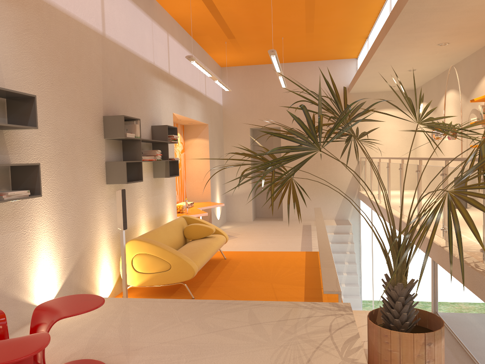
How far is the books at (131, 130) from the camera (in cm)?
526.4
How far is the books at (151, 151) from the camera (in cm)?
589.8
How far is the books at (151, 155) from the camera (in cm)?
590.2
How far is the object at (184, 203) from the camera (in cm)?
896.1
